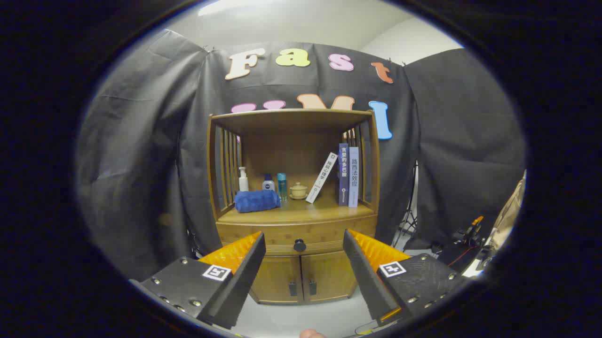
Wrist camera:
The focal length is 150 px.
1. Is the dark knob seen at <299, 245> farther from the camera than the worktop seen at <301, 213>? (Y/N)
N
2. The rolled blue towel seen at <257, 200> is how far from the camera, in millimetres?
545 millimetres
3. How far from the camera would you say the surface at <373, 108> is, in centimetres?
88.3 centimetres
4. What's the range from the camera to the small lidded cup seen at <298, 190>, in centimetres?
70.6 centimetres
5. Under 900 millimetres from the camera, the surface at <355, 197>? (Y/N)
Y
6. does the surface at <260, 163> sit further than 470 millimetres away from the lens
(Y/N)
Y
